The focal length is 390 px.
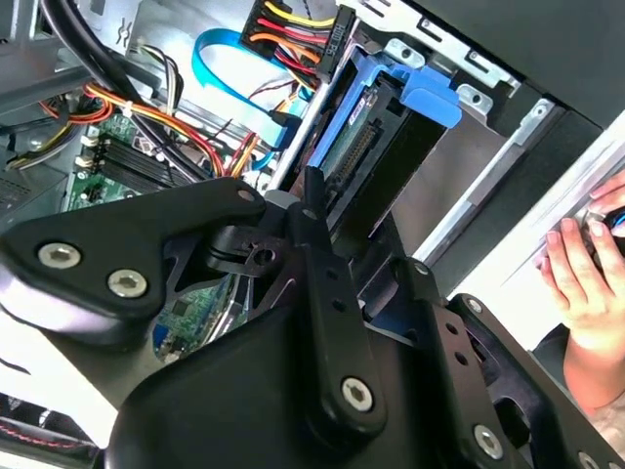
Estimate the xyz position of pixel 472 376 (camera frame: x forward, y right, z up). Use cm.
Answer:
(8.3, 3.5, -3.1)

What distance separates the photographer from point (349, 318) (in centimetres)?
8.1

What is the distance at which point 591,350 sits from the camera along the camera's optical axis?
43.2cm

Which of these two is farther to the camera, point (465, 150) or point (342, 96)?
point (465, 150)

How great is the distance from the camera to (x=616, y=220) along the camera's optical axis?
1.119 ft

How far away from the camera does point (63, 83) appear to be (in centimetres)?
25.2

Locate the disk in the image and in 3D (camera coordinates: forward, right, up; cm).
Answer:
[364,148], at (13.2, 1.8, 2.9)

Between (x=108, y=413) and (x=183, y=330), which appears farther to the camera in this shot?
(x=183, y=330)

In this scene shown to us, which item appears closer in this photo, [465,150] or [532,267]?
[465,150]

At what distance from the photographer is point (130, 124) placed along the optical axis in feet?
1.040

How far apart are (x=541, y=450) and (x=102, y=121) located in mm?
351

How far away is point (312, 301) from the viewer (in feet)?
0.263

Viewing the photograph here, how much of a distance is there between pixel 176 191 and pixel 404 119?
0.242 feet

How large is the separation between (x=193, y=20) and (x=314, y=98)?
7.00 inches

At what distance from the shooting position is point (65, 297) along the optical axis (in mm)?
60

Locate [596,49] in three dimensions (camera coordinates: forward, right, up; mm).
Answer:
(137, 102, 66)

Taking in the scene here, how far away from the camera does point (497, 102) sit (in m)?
0.158
